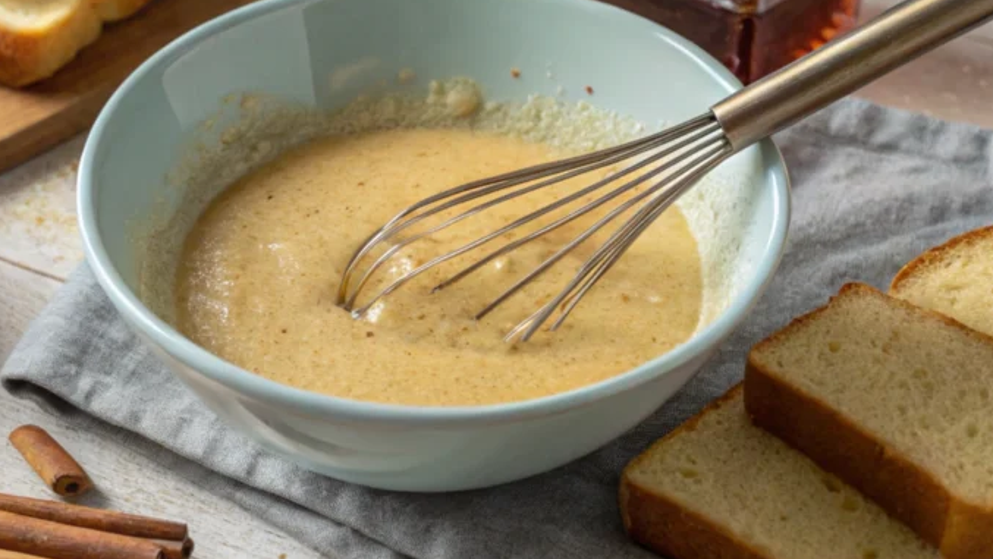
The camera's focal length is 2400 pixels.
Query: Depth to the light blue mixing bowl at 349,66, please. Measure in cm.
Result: 74.2 cm
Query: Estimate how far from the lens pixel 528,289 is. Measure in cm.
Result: 67.5 cm
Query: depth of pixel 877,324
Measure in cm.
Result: 66.9 cm
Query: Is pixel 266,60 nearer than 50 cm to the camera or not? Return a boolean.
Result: false
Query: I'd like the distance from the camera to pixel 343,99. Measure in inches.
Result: 29.4 in
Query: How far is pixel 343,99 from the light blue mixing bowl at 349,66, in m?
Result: 0.011 m
